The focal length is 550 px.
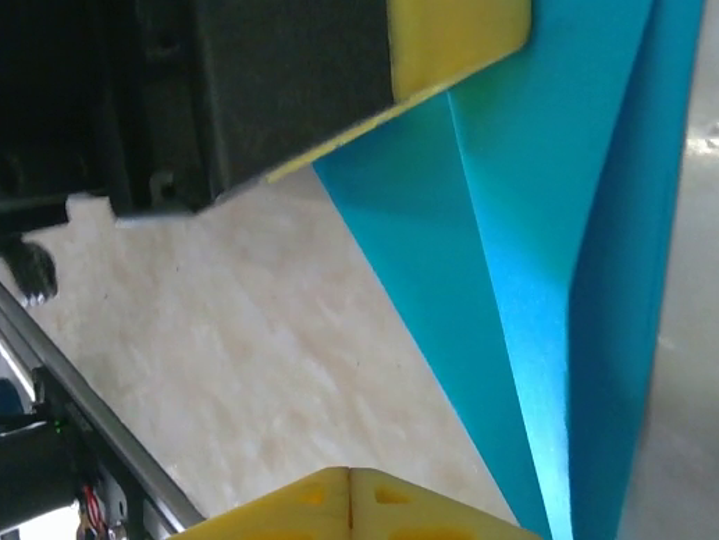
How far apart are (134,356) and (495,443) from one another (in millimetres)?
231

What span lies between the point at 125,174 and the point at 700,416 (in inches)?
4.45

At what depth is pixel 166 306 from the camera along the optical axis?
0.260 m

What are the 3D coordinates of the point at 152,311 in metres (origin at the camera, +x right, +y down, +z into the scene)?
(-0.105, 0.021, 0.273)

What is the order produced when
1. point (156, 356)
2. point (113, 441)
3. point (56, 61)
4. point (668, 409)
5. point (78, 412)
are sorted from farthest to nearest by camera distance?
point (78, 412)
point (113, 441)
point (156, 356)
point (668, 409)
point (56, 61)

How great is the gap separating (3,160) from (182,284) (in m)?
0.168

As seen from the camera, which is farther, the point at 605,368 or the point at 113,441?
the point at 113,441

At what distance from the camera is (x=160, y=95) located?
0.096m

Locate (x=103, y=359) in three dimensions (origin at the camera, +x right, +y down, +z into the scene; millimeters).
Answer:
(-163, 57, 340)

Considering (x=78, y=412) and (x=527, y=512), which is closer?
(x=527, y=512)

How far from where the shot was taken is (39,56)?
0.078 meters

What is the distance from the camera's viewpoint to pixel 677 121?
9.7cm

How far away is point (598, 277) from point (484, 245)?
2.7 cm

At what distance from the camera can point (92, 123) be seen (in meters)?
0.098

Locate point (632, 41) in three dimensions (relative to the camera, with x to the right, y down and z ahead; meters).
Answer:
(0.049, -0.041, 0.100)

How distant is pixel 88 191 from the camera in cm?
9.9

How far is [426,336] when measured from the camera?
145 mm

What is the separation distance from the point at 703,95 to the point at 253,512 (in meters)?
0.098

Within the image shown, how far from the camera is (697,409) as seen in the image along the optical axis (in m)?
0.100

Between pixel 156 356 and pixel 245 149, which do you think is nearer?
pixel 245 149

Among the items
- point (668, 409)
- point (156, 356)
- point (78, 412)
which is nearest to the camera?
point (668, 409)

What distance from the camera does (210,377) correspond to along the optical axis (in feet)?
0.776

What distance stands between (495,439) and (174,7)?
114mm
